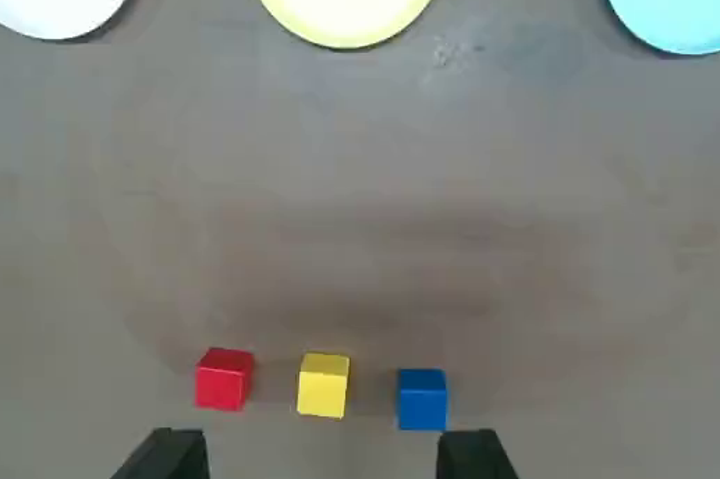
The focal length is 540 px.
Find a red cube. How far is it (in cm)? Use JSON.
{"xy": [224, 371], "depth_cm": 55.3}
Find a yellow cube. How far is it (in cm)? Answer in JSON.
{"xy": [323, 371], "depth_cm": 56.1}
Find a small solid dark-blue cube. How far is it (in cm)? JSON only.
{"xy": [422, 385], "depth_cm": 56.8}
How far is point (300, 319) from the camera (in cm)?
59.0
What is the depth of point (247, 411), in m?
0.626
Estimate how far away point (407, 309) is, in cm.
58.2
